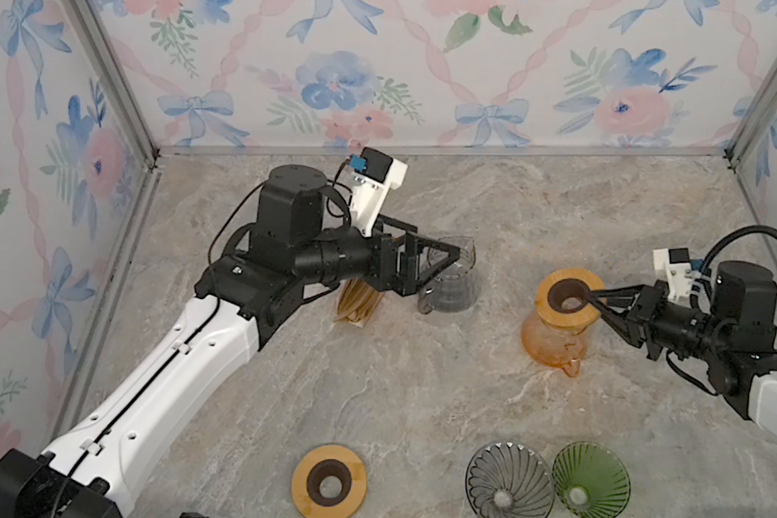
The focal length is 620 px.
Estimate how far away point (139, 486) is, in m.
0.44
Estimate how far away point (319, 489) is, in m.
0.83
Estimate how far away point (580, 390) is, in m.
0.93
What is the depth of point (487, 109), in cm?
122.6
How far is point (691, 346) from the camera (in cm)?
74.5
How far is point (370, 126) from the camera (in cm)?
124.3
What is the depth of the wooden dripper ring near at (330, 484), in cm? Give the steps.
Edges: (291, 484), (368, 484)
True size ≈ 10.3 cm
Apparent size = 368 - 291 = 77 px
Depth = focal length * true size / apparent size = 620 * 10.3 / 77 = 82.9 cm
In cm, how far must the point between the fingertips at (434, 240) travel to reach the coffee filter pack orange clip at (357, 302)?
27.6
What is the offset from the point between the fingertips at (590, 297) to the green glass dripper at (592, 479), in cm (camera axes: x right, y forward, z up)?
-0.7, -3.0, -23.9
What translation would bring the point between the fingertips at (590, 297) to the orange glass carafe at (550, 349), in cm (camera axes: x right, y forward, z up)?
-2.9, 11.7, -9.8
